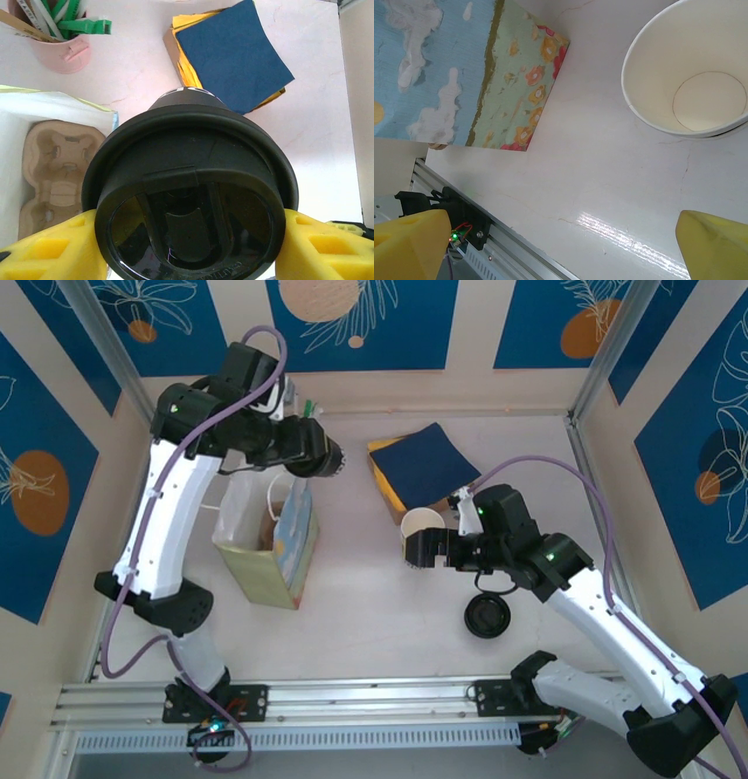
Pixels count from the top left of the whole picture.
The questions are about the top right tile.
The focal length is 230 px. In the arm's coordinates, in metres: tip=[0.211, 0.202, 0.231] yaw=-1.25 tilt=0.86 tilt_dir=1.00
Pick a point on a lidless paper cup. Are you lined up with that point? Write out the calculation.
Lidless paper cup: at (690, 81)
Spot straight below the gripper: (673, 193)
Offset right in the image ≈ 0.032 m
Offset up in the image ≈ 0.114 m
Image right, in the arm's axes = (cos(yaw), sin(yaw)) = (cos(-1.25), sin(-1.25)) = (0.315, -0.949)
Image up, in the arm's axes = (-sin(yaw), cos(yaw)) = (0.949, 0.315)
Move = offset right × image right + offset up × image up = 0.032 × (0.315, -0.949) + 0.114 × (0.949, 0.315) = (0.118, 0.006) m
Goal = tip + move = (0.211, 0.202) + (0.118, 0.006) = (0.329, 0.208) m
Distance to move = √(0.118² + 0.006²) = 0.118 m
Lined up (within 0.02 m)? 0.118 ≥ 0.02, so no
